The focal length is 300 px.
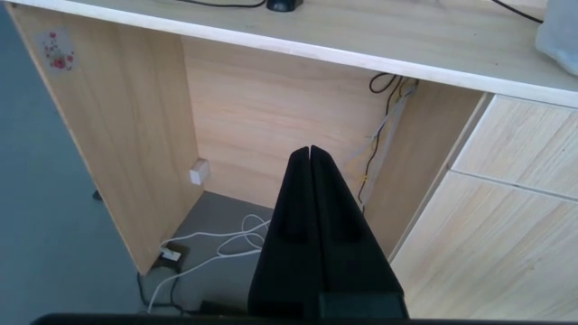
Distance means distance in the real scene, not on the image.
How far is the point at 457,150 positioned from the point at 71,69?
69.9cm

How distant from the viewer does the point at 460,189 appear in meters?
0.460

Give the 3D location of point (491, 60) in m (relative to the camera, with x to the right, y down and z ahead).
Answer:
(0.262, -0.146, 0.383)

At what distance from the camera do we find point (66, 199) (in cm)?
126.8

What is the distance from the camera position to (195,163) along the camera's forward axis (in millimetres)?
1165

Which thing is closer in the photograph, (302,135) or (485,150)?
(485,150)

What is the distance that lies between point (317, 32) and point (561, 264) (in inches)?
22.88

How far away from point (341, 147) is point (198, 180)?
58.5 cm

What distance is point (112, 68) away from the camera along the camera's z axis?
0.641 m

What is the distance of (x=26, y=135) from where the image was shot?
1445 millimetres

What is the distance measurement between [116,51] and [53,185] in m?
1.008

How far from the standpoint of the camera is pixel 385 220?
29.59 inches

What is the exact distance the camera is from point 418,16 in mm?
511

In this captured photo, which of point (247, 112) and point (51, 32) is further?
point (247, 112)

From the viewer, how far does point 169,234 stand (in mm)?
1143

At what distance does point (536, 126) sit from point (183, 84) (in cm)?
89.9

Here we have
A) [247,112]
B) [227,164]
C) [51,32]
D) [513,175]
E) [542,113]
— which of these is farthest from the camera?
[227,164]

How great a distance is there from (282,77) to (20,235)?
1220 mm

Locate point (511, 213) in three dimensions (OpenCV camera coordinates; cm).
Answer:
(35.3, 6.8, 47.1)

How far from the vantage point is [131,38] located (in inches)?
26.44

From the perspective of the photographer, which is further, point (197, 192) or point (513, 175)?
point (197, 192)

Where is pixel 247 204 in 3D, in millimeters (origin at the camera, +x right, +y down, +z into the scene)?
(-202, 152, 1309)

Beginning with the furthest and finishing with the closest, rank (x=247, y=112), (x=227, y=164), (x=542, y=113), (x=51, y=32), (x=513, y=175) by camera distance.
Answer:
1. (x=227, y=164)
2. (x=247, y=112)
3. (x=51, y=32)
4. (x=513, y=175)
5. (x=542, y=113)
